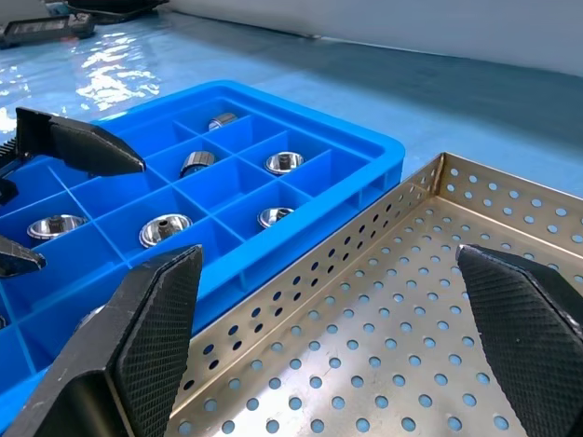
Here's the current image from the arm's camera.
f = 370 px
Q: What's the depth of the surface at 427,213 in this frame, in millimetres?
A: 285 millimetres
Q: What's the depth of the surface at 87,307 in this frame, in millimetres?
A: 189 millimetres
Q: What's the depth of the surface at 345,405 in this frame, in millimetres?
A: 179 millimetres
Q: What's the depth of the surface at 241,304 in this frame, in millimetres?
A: 174 millimetres
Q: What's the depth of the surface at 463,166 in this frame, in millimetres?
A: 272 millimetres
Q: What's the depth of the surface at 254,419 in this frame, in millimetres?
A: 175 millimetres
